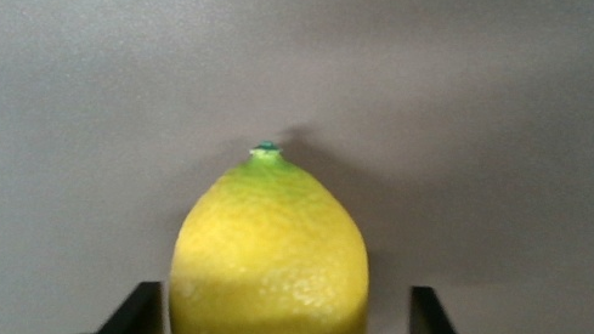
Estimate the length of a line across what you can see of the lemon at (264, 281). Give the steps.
True span ≈ 5.6 cm
Opposite edges: (170, 281), (367, 281)
Apparent span = 367 - 170 = 197 px
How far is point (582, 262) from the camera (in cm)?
17.1
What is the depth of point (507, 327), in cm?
18.2
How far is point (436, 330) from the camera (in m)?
0.124
